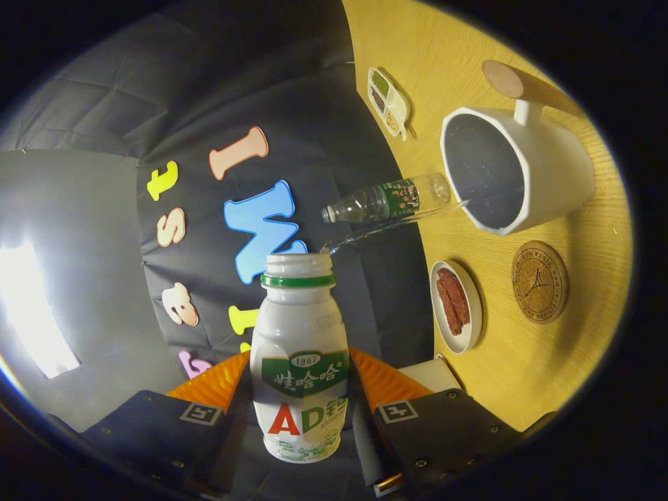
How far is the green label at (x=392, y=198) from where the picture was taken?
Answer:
321 mm
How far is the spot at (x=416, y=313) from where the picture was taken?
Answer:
705 mm
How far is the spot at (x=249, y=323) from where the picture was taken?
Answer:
817 mm
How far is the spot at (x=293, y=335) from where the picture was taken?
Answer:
96 mm
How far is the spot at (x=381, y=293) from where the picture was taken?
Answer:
728 mm
